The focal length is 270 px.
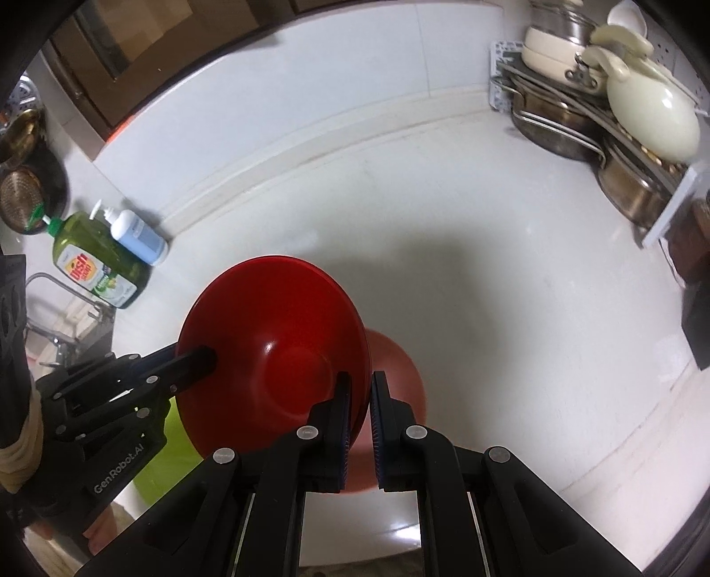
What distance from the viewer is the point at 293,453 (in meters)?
0.066

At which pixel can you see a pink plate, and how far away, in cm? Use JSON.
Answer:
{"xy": [400, 372], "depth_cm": 16.8}

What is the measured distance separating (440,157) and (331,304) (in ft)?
1.143

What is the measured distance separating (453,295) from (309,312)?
16.9 centimetres

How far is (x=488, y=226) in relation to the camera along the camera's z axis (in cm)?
29.6

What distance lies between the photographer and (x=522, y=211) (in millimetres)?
294

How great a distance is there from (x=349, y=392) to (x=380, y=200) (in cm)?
30.2

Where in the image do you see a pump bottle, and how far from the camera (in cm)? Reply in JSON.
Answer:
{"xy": [138, 239], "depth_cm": 35.5}

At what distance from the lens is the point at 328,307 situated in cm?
14.5

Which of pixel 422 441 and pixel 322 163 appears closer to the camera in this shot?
pixel 422 441

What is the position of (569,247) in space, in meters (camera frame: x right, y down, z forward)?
(0.258, -0.071, 0.258)

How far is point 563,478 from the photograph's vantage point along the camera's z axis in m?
0.164

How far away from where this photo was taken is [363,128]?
1.316 feet

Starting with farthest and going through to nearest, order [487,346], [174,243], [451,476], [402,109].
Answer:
1. [174,243]
2. [402,109]
3. [487,346]
4. [451,476]

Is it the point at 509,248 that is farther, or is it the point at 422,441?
the point at 509,248

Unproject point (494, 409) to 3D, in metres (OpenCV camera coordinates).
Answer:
(0.123, 0.095, 0.214)

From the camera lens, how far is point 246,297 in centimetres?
15.7

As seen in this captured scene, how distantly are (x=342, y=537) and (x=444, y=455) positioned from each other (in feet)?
0.730

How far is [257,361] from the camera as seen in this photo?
0.558ft

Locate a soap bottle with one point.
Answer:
(96, 262)
